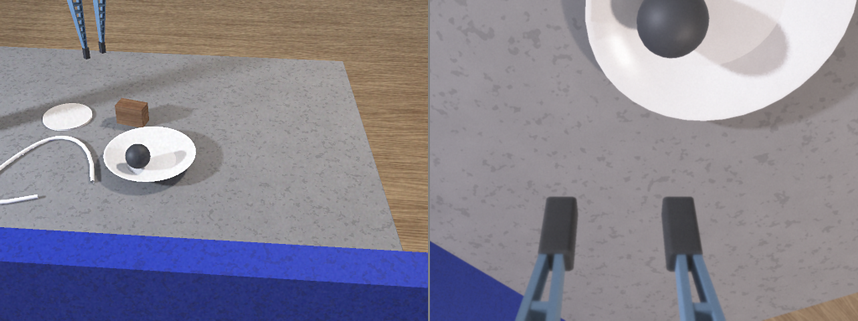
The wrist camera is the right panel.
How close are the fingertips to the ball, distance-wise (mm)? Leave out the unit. 167
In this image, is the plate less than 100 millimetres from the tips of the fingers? No.
